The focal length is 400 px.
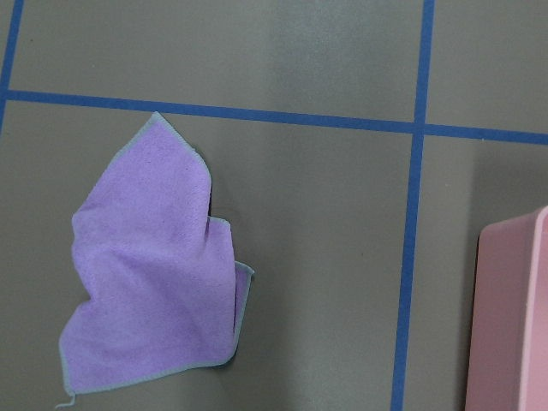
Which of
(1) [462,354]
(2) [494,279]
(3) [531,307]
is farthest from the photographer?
(1) [462,354]

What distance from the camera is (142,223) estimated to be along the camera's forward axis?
349 millimetres

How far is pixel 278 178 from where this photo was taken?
364 mm

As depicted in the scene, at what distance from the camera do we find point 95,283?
12.64 inches

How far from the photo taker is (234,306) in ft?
1.115

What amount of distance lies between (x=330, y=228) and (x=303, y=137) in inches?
3.43

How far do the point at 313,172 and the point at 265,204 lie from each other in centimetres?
5.3

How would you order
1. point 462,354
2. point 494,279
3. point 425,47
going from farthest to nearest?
point 425,47
point 462,354
point 494,279

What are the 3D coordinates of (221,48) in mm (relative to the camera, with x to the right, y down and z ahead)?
(-51, -148, 377)

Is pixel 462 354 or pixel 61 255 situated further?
pixel 61 255

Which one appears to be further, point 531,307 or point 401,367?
point 401,367

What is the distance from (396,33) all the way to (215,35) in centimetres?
17.1

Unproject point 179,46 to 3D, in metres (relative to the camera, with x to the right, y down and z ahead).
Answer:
(-0.092, -0.151, 0.380)

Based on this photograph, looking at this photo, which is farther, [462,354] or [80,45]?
[80,45]

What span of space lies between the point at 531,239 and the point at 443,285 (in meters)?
0.107

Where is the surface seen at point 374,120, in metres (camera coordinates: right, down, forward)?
(0.091, -0.077, 0.362)

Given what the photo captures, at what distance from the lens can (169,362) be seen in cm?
35.5

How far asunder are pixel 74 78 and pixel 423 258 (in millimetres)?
368

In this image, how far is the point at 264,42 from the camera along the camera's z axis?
14.76 inches

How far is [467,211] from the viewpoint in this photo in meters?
0.350

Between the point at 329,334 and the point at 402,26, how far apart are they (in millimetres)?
290

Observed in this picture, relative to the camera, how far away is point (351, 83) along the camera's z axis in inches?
14.42

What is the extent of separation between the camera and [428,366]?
0.340 metres
